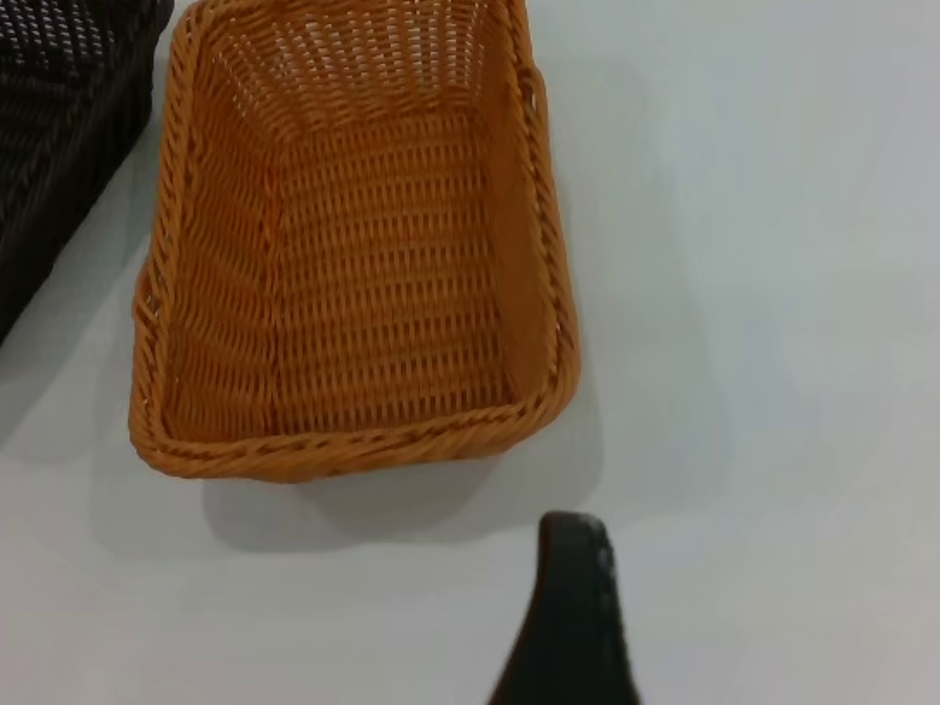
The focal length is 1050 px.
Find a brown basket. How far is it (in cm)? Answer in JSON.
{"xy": [355, 223], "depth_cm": 58.8}
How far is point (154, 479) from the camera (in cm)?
53.0
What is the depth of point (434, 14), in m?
0.580
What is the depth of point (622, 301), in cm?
54.1
